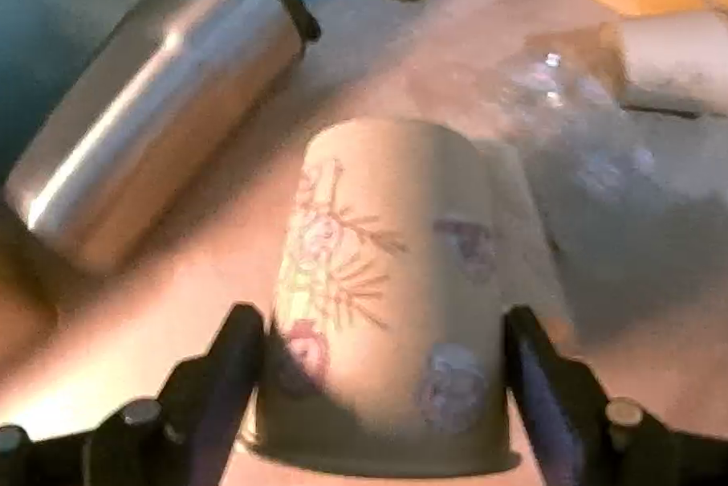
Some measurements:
1. If the wrist turned the camera toward the steel tumbler, would it be turning right or left?
left
2. Copying the photo's arrangement of the steel tumbler and the printed paper cup onto a shelf, which side would the steel tumbler occupy, right or left?
left
3. Would the printed paper cup lead if the printed paper cup and the steel tumbler got reeled in toward the camera together?
yes
4. If a depth image from this camera shows near things brighter, would the steel tumbler appear darker than the printed paper cup?
yes
